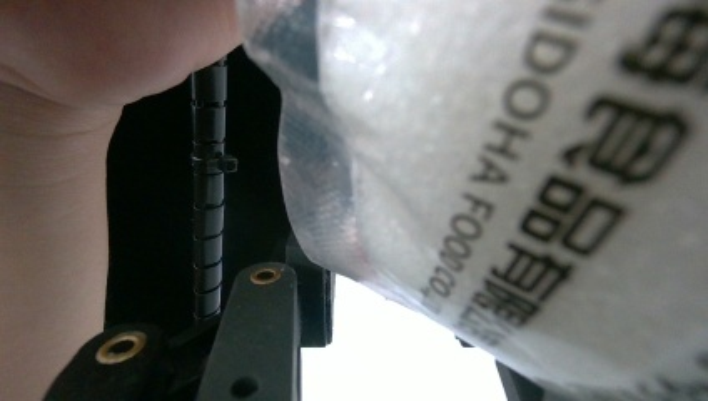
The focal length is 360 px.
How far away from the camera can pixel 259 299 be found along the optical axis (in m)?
0.07

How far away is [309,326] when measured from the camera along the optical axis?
8.6cm

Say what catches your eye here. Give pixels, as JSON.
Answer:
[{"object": "printed clear film", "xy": [536, 167]}]

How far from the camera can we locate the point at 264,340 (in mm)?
64

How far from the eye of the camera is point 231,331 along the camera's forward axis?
66mm

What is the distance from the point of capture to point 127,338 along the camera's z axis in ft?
0.21

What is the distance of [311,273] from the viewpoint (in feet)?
0.29
